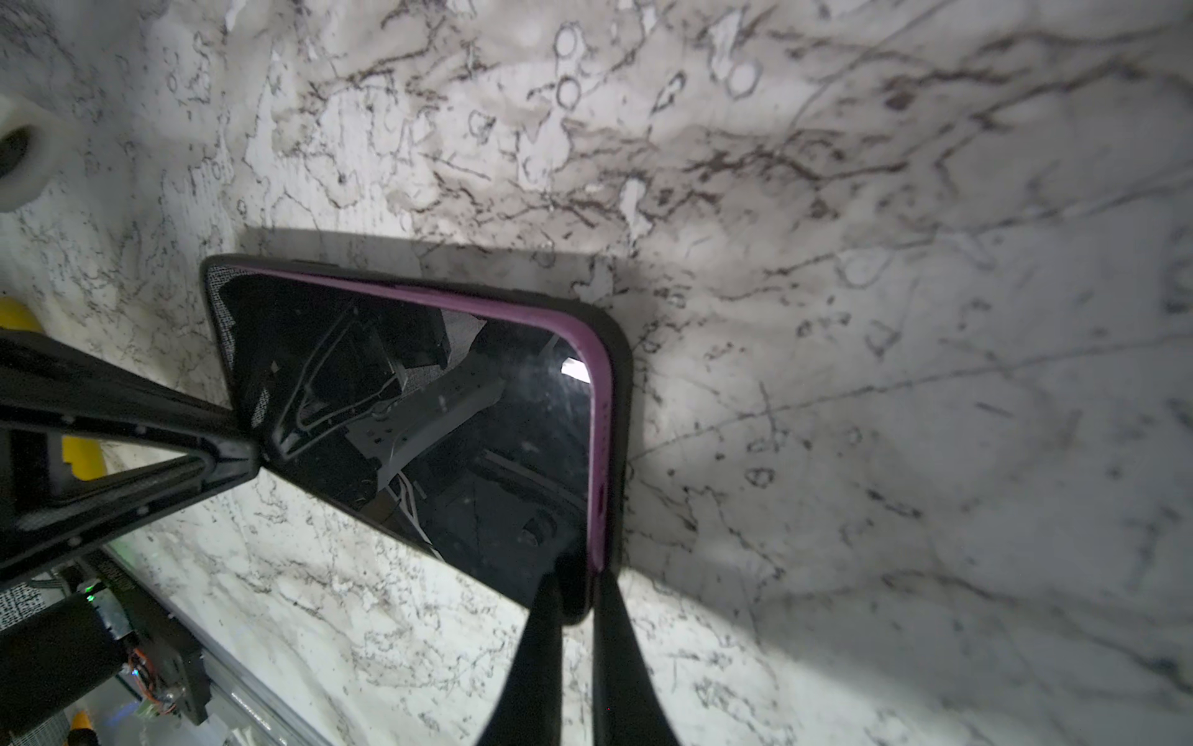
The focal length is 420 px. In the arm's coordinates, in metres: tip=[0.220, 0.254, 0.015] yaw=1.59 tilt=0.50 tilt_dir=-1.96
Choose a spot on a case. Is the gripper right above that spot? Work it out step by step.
Case: at (623, 400)
Spot straight below the gripper: (601, 554)
Offset right in the picture ≈ 0.007 m
Offset up in the picture ≈ 0.042 m
Picture right, in the arm's axes = (cos(yaw), sin(yaw)) = (cos(1.59), sin(1.59)) = (-0.019, 1.000)
Picture up, in the arm's axes = (-sin(yaw), cos(yaw)) = (-1.000, -0.019)
Move = offset right · picture right + offset up · picture up = 0.007 · (-0.019, 1.000) + 0.042 · (-1.000, -0.019) = (-0.042, 0.006) m
Goal = tip + move = (0.220, 0.254) + (-0.042, 0.006) = (0.178, 0.260) m
Distance to move = √((-0.042)² + 0.006²) = 0.042 m
Lined up (within 0.02 m)? 0.042 ≥ 0.02, so no
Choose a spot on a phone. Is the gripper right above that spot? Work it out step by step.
Phone: at (420, 420)
Spot straight below the gripper: (601, 554)
Offset right in the picture ≈ -0.046 m
Offset up in the picture ≈ 0.030 m
Picture right, in the arm's axes = (cos(yaw), sin(yaw)) = (cos(1.59), sin(1.59)) = (-0.019, 1.000)
Picture up, in the arm's axes = (-sin(yaw), cos(yaw)) = (-1.000, -0.019)
Move = offset right · picture right + offset up · picture up = -0.046 · (-0.019, 1.000) + 0.030 · (-1.000, -0.019) = (-0.029, -0.047) m
Goal = tip + move = (0.220, 0.254) + (-0.029, -0.047) = (0.191, 0.207) m
Distance to move = √((-0.029)² + (-0.047)²) = 0.055 m
Lined up (within 0.02 m)? 0.055 ≥ 0.02, so no
